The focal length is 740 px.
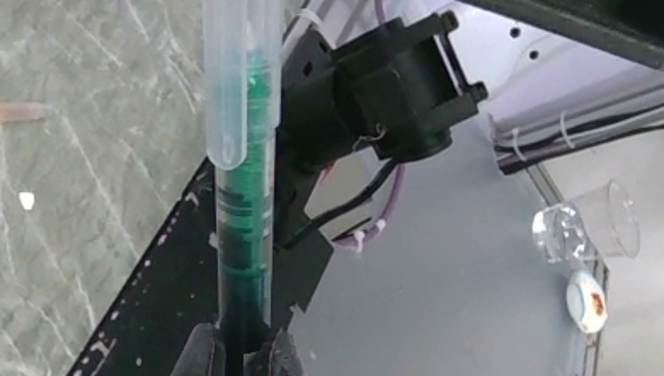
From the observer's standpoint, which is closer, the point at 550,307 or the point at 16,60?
the point at 16,60

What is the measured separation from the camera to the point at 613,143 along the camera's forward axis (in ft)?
3.383

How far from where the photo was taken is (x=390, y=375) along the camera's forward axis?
1.899 ft

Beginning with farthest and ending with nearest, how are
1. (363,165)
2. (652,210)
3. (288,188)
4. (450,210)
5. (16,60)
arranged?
1. (652,210)
2. (450,210)
3. (363,165)
4. (288,188)
5. (16,60)

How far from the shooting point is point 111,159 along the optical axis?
0.433 metres

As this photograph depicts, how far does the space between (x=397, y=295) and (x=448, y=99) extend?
20.7 cm

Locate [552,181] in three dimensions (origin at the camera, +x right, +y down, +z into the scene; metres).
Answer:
(0.271, -0.006, 0.933)

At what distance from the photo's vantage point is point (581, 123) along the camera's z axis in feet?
2.607

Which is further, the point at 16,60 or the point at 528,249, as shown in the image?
the point at 528,249

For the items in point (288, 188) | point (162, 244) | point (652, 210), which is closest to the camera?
point (162, 244)

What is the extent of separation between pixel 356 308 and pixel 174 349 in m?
0.181

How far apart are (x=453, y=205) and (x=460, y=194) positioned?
0.075 feet

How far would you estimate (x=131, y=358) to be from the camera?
402 millimetres

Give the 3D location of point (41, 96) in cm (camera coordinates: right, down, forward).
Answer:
(-16.4, -5.1, 40.9)

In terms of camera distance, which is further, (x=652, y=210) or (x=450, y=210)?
(x=652, y=210)

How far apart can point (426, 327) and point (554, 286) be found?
29.2 centimetres

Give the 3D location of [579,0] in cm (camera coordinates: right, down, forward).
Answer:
(4.0, -3.0, 12.4)

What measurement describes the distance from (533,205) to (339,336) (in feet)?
1.386

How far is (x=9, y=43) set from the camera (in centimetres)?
40.4

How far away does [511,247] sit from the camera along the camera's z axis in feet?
2.650

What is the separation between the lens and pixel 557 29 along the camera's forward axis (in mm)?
123

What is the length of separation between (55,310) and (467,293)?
0.432m

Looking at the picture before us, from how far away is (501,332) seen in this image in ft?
2.424
